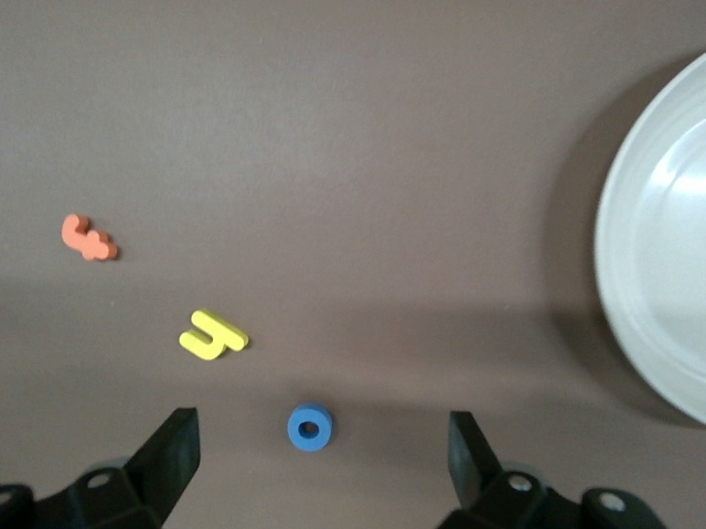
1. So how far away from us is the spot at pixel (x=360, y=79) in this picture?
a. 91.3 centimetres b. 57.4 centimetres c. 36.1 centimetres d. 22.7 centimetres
d
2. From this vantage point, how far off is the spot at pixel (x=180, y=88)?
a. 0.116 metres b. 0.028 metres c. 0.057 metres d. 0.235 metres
d
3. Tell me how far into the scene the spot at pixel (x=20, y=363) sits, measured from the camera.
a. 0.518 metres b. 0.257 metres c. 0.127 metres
b
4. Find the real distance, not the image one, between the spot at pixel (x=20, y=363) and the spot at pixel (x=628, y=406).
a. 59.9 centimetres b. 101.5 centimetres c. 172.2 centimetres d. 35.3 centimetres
d
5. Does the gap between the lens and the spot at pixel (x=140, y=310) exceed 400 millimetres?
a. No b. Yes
a
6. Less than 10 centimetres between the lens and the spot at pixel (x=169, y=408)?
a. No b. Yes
a
